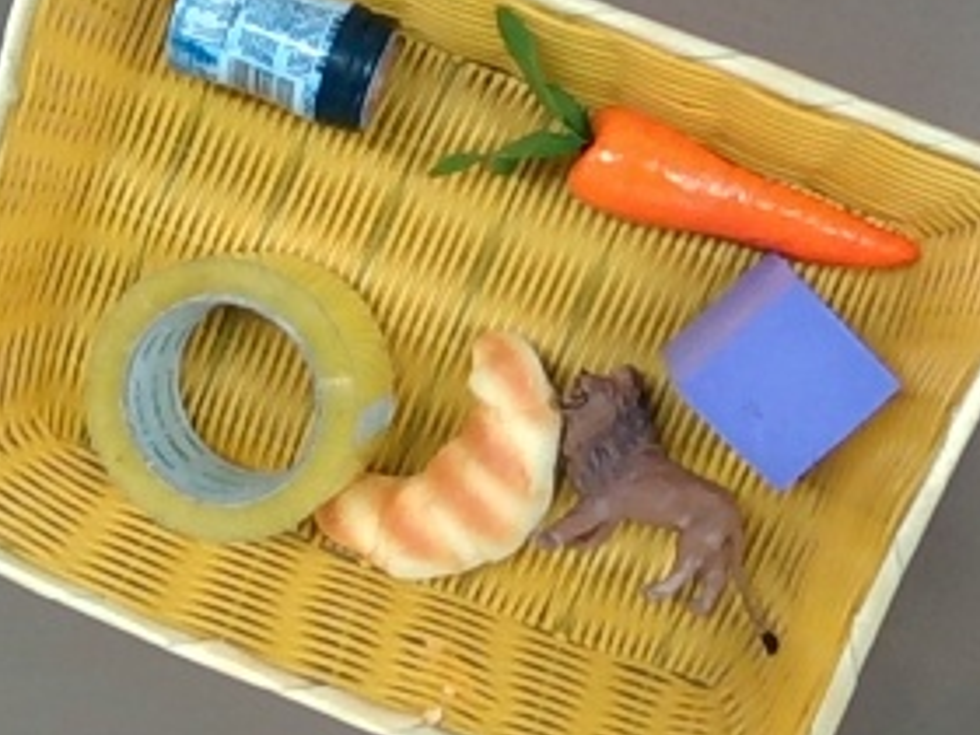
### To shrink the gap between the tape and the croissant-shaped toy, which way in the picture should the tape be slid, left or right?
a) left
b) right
b) right

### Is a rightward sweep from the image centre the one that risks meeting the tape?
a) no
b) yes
a) no

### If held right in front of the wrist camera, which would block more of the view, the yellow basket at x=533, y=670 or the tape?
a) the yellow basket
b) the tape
a) the yellow basket

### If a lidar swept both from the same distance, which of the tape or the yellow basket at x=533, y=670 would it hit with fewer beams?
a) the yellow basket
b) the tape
b) the tape

